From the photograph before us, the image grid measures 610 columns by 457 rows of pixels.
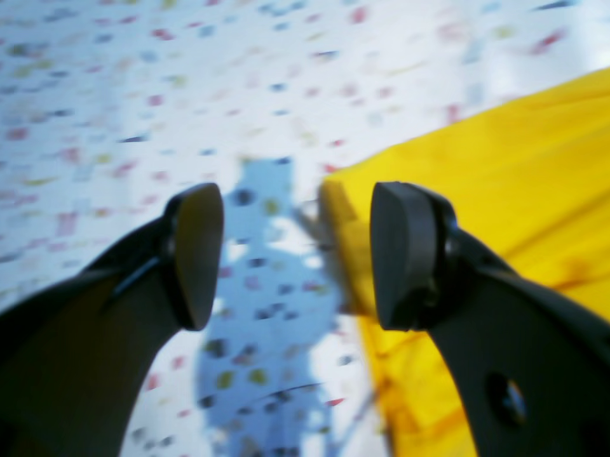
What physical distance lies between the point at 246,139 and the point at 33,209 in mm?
207

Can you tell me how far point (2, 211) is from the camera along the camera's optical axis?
0.31 metres

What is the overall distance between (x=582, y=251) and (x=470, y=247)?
0.566 feet

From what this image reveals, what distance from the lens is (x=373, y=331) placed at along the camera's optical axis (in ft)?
0.75

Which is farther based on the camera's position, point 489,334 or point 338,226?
point 338,226

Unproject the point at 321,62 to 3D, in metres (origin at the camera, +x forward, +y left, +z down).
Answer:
(0.256, -0.013, -0.123)

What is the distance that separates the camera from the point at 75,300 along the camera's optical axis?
0.06 m

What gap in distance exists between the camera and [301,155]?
25.3 cm

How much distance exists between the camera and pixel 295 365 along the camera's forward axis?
23.8 centimetres

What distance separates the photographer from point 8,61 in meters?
0.33

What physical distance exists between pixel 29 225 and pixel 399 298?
346 mm

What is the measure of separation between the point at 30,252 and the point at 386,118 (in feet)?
1.04

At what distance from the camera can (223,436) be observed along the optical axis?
244mm

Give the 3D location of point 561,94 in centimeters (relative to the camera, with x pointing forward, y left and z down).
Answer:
(21.5, -16.1, -8.4)

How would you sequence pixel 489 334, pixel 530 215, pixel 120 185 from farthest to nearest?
pixel 120 185 → pixel 530 215 → pixel 489 334

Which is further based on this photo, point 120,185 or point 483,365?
point 120,185

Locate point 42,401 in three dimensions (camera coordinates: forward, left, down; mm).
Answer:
(53, 41, 27)

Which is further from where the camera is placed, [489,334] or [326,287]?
[326,287]

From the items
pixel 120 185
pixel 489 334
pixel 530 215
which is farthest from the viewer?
pixel 120 185

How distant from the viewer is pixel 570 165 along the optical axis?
0.21 meters

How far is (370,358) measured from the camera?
0.745ft

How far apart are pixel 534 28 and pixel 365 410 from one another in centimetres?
27.3

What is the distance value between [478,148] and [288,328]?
175 mm
